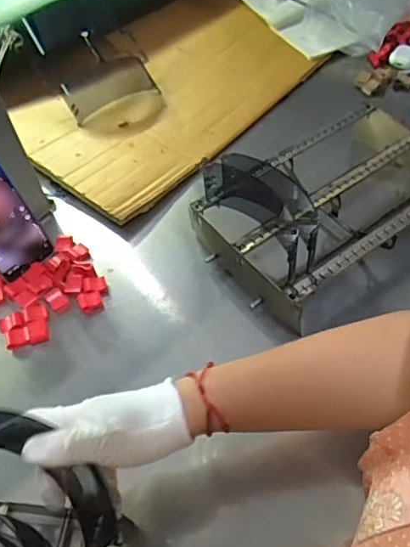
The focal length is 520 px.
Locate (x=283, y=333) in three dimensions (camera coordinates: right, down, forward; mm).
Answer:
(88, 67, 573)

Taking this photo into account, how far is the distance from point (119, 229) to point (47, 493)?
14.03 inches

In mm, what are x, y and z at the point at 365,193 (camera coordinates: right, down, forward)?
(227, -113, 723)

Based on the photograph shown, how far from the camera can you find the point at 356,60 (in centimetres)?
88.8

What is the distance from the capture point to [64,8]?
780 mm

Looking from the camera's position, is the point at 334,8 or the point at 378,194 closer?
the point at 378,194

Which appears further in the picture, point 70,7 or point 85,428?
point 70,7

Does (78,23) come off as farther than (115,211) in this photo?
Yes

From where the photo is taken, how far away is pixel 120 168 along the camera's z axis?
732 mm

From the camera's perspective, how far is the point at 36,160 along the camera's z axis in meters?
0.74

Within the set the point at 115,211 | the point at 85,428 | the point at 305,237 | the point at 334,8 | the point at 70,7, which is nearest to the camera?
the point at 85,428

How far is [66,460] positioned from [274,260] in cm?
38.8

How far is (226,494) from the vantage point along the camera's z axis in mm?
565

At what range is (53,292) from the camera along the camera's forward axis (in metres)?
0.63

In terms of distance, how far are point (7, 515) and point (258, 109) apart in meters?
0.67

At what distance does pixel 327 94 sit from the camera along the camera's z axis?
0.85m

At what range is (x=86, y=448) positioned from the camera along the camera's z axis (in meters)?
0.35

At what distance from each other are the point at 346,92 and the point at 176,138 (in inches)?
11.93

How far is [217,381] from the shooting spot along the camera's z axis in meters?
0.40

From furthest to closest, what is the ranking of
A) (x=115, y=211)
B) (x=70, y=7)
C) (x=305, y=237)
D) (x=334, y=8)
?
(x=334, y=8), (x=70, y=7), (x=115, y=211), (x=305, y=237)

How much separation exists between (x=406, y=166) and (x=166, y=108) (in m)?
0.38

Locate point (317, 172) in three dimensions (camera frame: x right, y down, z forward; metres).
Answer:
(0.172, -0.154, 0.786)

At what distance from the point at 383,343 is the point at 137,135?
0.52 m
